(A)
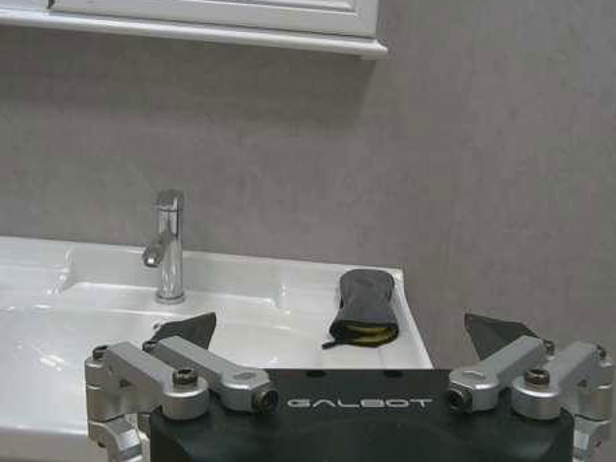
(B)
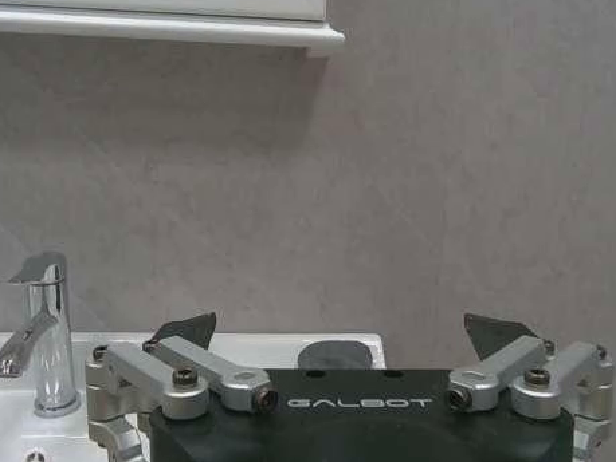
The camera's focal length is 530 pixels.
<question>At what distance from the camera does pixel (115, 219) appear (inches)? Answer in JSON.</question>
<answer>{"answer_in": 25.6}</answer>
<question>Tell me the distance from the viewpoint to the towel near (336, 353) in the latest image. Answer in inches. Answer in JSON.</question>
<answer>{"answer_in": 25.3}</answer>
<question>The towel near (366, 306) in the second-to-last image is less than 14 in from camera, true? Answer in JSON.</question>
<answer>{"answer": false}</answer>
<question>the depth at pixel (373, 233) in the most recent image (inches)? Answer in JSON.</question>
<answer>{"answer_in": 26.9}</answer>
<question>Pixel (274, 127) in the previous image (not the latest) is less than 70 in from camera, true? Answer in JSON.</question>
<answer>{"answer": true}</answer>
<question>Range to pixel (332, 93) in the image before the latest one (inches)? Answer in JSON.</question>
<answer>{"answer_in": 33.8}</answer>
